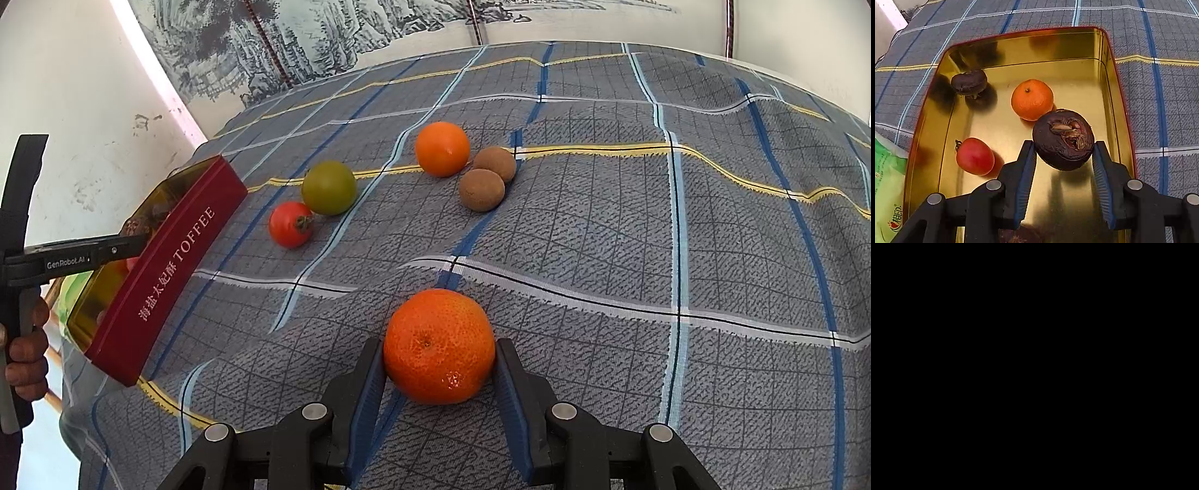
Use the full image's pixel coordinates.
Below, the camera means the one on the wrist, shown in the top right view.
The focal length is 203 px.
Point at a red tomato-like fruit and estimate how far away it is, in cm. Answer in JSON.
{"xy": [975, 156], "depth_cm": 15.0}
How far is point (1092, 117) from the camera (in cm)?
19.2
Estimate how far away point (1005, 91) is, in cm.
21.6
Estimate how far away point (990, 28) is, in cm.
28.4
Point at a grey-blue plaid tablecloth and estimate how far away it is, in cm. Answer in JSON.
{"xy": [1181, 29], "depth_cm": 24.9}
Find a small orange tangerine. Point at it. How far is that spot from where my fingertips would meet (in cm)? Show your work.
Where the fingertips would meet: at (1064, 148), depth ≈ 13.1 cm
Small orange tangerine: at (1031, 99), depth ≈ 17.4 cm
Ahead = object depth - fingertip depth = 17.4 - 13.1 = 4.3 cm
Right of the fingertips ≈ -2.8 cm
Down from the fingertips ≈ -3.1 cm
Straight-line distance = sqrt(ahead^2 + right^2 + down^2) = sqrt(4.3^2 + (-2.8)^2 + (-3.1)^2) = 6.0 cm
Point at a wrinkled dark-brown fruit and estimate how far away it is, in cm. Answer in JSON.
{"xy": [968, 82], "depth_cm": 18.9}
